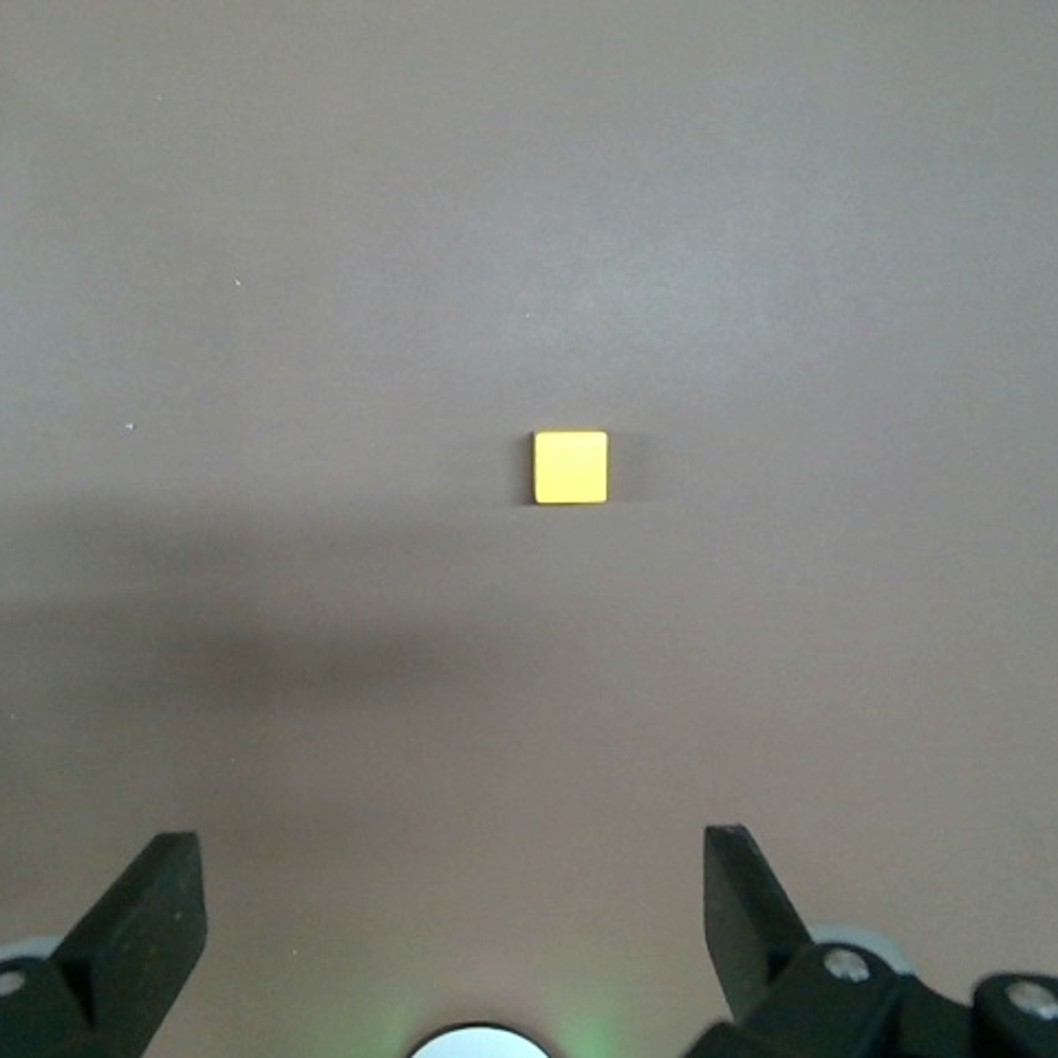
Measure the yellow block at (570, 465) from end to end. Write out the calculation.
Physical size ≈ 5.4 cm
Opposite edges: (570, 430), (570, 503)
Size in the image = 503 − 430 = 73 px
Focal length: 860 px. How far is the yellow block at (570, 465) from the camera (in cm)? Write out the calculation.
Distance = focal length × physical size / size in the image = 860 × 5.4 / 73 = 63.6 cm
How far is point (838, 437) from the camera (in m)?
0.654
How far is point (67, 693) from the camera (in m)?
0.689
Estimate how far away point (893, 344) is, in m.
0.643
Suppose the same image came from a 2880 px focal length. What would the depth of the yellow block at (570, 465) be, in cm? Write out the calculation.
Distance = focal length × physical size / size in the image = 2880 × 5.4 / 73 = 213.0 cm
